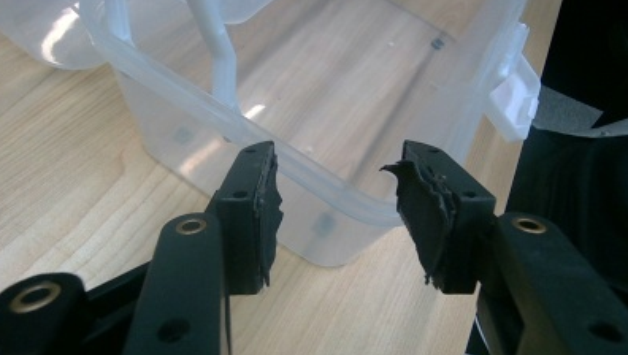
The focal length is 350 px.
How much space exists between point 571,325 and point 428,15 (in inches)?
16.14

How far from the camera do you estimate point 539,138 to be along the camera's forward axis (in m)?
0.431

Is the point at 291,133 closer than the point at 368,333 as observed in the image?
No

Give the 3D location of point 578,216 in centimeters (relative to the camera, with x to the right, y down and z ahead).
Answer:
(22.2, 3.3, 28.7)

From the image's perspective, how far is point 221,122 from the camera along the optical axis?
0.466 ft

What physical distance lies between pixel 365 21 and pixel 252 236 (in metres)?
0.335

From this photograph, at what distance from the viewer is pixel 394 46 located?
1.139 ft

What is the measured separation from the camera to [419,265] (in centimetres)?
23.7

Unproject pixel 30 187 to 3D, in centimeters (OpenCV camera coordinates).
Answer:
(-17.2, 0.6, 20.7)

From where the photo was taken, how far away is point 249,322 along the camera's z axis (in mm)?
197

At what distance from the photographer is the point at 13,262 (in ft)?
0.612

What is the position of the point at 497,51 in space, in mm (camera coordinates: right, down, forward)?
(114, -79, 213)

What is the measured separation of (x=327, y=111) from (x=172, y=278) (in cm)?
24.0

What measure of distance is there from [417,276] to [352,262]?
0.046m

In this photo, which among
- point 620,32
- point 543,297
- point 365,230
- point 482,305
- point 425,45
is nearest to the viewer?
point 543,297

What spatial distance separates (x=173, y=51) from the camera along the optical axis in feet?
0.926

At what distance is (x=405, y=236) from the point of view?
0.245 meters

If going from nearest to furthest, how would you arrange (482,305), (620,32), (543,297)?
1. (543,297)
2. (482,305)
3. (620,32)

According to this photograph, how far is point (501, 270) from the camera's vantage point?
6.8cm

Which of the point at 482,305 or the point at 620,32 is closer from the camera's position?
the point at 482,305

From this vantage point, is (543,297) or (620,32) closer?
(543,297)

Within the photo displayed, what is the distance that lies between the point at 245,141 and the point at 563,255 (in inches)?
4.43

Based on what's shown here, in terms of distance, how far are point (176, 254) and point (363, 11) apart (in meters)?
0.364
